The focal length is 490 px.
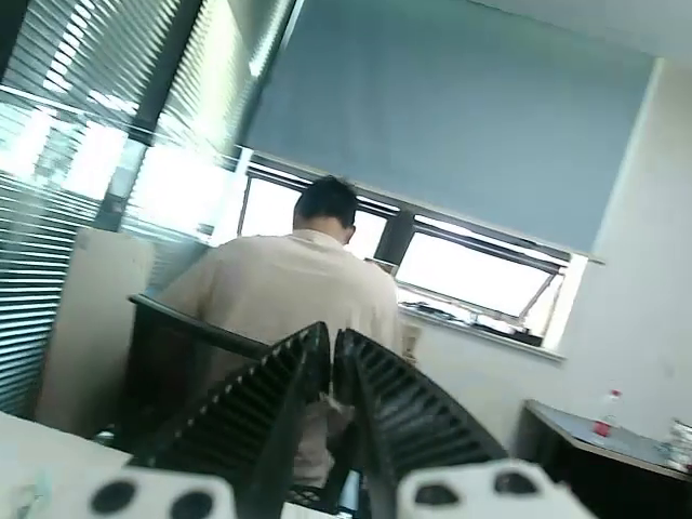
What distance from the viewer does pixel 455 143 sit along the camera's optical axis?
2278mm

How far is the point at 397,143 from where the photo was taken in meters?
2.28

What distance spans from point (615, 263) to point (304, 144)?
5.175 ft

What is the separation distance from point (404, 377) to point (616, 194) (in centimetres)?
254.8

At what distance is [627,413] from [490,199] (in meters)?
1.21

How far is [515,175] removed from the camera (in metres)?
2.29

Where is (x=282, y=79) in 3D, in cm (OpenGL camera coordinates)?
(-34.6, 84.0, -227.4)

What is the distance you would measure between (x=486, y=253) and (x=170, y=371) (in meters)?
1.76

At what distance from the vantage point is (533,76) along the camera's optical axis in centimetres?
229.0

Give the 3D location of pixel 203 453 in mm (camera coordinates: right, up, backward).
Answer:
(-27, -34, -85)

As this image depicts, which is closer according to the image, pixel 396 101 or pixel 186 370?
pixel 186 370

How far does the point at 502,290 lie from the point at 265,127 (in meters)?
1.37

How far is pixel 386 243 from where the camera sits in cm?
229.3

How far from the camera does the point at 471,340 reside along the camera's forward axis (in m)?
2.34

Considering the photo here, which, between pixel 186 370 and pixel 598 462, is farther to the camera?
pixel 598 462

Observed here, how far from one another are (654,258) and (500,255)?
725 mm

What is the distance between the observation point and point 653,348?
2.33m

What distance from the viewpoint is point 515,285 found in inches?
93.18

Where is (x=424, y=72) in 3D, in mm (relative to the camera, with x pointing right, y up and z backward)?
(313, 870, -2275)

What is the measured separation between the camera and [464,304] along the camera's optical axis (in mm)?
2357
